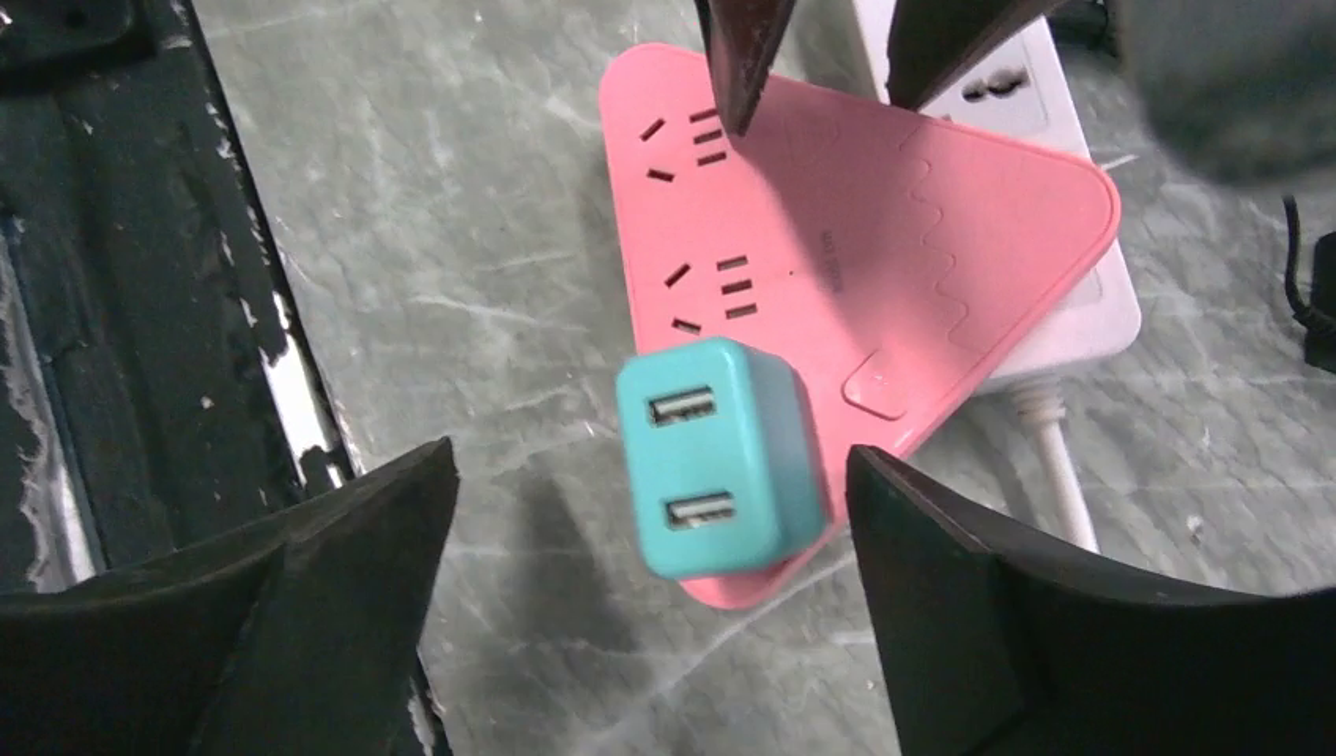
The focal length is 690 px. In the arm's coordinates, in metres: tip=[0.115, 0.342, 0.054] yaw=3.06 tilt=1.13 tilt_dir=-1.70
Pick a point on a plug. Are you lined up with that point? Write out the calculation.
Plug: pixel (711, 405)
Going straight down, the gripper lands at: (654, 460)
Gap right in the picture ≈ 0.009 m
Gap up in the picture ≈ 0.006 m
Picture right, in the arm's axes = (cos(yaw), sin(yaw)) = (cos(3.06), sin(3.06)) = (-0.997, 0.082)
Picture up, in the arm's axes = (-sin(yaw), cos(yaw)) = (-0.082, -0.997)
Move = gap right · picture right + gap up · picture up = 0.009 · (-0.997, 0.082) + 0.006 · (-0.082, -0.997) = (-0.009, -0.005) m
Goal = tip + move = (0.115, 0.342) + (-0.009, -0.005) = (0.106, 0.337) m
Distance to move = √((-0.009)² + (-0.005)²) = 0.010 m
Lined up (within 0.02 m)? 0.010 < 0.02, so yes
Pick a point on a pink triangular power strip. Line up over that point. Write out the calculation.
Pink triangular power strip: pixel (870, 237)
Going straight down, the gripper lands at: (654, 460)
Gap right in the picture ≈ 0.051 m
Gap up in the picture ≈ 0.053 m
Picture right, in the arm's axes = (cos(yaw), sin(yaw)) = (cos(3.06), sin(3.06)) = (-0.997, 0.082)
Picture up, in the arm's axes = (-sin(yaw), cos(yaw)) = (-0.082, -0.997)
Move = gap right · picture right + gap up · picture up = 0.051 · (-0.997, 0.082) + 0.053 · (-0.082, -0.997) = (-0.055, -0.049) m
Goal = tip + move = (0.115, 0.342) + (-0.055, -0.049) = (0.060, 0.293) m
Distance to move = √((-0.055)² + (-0.049)²) = 0.074 m
Lined up to begin with (within 0.02 m)? 0.074 ≥ 0.02, so no
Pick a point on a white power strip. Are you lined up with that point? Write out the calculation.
White power strip: pixel (1087, 331)
Going straight down, the gripper lands at: (654, 460)
Gap right in the picture ≈ 0.111 m
Gap up in the picture ≈ 0.035 m
Picture right, in the arm's axes = (cos(yaw), sin(yaw)) = (cos(3.06), sin(3.06)) = (-0.997, 0.082)
Picture up, in the arm's axes = (-sin(yaw), cos(yaw)) = (-0.082, -0.997)
Move = gap right · picture right + gap up · picture up = 0.111 · (-0.997, 0.082) + 0.035 · (-0.082, -0.997) = (-0.114, -0.026) m
Goal = tip + move = (0.115, 0.342) + (-0.114, -0.026) = (0.001, 0.316) m
Distance to move = √((-0.114)² + (-0.026)²) = 0.117 m
Lined up (within 0.02 m)? 0.117 ≥ 0.02, so no
